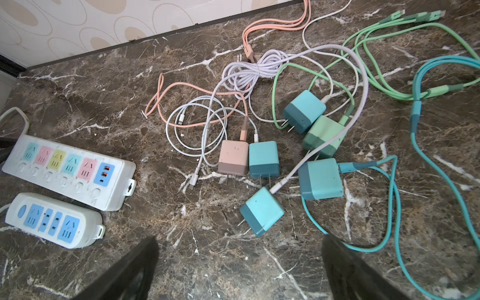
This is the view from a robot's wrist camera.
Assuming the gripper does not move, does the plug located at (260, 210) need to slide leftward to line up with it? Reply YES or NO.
YES.
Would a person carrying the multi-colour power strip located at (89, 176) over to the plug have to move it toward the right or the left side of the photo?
Right.
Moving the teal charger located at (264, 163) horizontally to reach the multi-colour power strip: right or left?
Left.
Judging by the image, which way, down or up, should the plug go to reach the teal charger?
Up.
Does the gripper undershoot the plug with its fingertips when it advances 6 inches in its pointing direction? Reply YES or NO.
NO.
